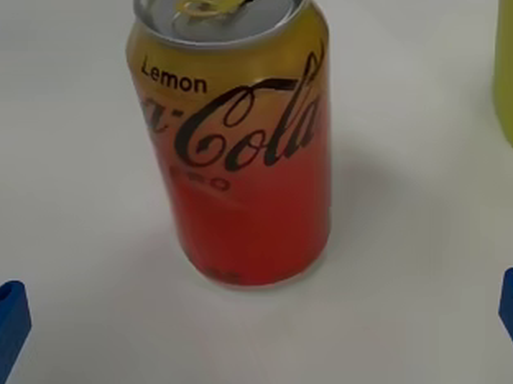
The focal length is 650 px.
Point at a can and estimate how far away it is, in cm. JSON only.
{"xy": [232, 120], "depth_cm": 19.3}
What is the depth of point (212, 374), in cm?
23.8
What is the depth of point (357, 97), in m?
0.346
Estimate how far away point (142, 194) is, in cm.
30.7
